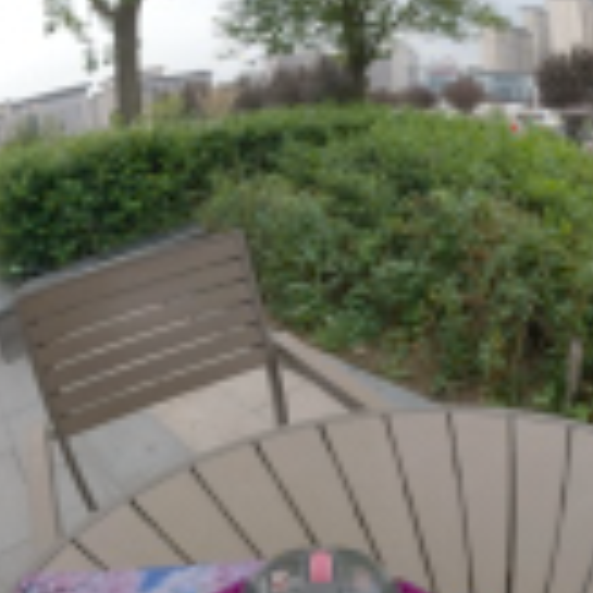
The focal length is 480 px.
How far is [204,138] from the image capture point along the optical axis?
356.5 cm

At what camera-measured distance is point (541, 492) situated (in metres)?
0.384

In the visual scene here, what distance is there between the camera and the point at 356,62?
19.117ft

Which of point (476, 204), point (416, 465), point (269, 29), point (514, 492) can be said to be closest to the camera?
point (514, 492)

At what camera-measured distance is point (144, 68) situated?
4.818 metres

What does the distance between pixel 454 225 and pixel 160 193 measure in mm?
2195

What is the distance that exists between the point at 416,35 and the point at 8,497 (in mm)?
6700

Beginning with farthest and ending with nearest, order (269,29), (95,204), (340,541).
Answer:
(269,29)
(95,204)
(340,541)

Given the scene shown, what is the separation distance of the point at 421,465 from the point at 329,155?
2984mm

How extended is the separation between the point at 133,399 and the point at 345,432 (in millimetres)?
538

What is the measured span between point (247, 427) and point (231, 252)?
1002 millimetres

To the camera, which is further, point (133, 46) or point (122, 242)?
point (133, 46)

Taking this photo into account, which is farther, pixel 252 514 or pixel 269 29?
pixel 269 29

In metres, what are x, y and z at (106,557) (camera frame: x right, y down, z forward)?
(-0.179, 0.225, 0.359)

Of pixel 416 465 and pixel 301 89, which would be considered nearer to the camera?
pixel 416 465

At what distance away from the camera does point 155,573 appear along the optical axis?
0.340m

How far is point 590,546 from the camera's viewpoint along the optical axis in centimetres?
31.3

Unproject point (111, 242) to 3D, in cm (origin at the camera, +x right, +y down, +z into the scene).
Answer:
(-129.5, -43.4, 318.9)

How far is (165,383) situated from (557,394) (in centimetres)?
141.0

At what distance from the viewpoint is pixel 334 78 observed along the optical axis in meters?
6.038

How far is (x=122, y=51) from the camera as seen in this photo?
4.327 metres

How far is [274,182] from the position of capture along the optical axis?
9.049ft

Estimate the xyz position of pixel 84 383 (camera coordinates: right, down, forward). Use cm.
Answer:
(-41.7, 15.1, 85.7)
